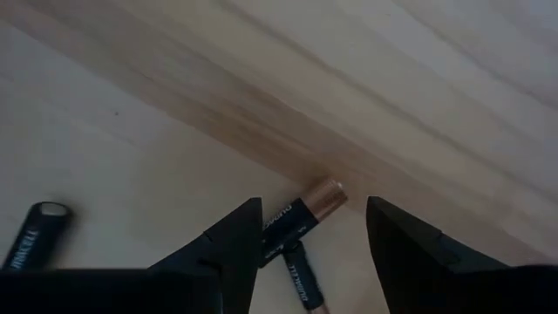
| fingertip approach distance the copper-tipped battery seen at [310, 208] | 0.8 centimeters |
